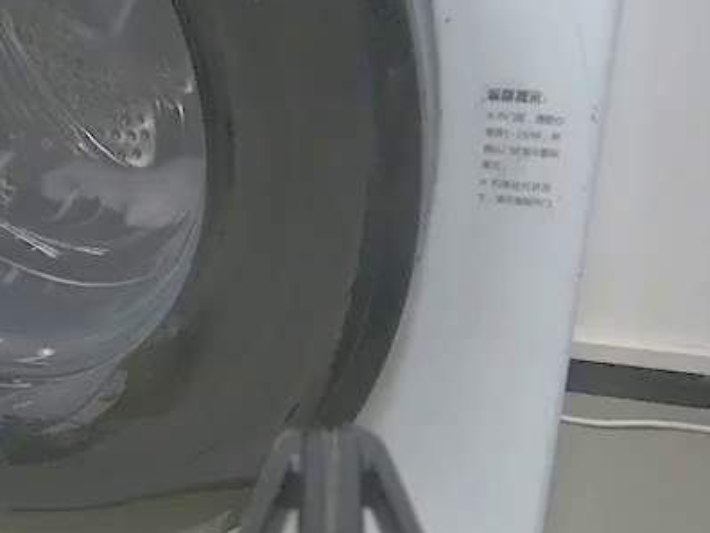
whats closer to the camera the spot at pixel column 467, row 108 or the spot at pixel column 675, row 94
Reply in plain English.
The nearer one is the spot at pixel column 467, row 108.
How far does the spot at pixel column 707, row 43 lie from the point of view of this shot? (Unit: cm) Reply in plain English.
About 84.6 centimeters from the camera.
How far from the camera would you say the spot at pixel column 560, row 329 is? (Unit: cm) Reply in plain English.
38.1 centimeters from the camera.
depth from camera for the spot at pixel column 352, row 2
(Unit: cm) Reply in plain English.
It's about 30.6 centimeters away.
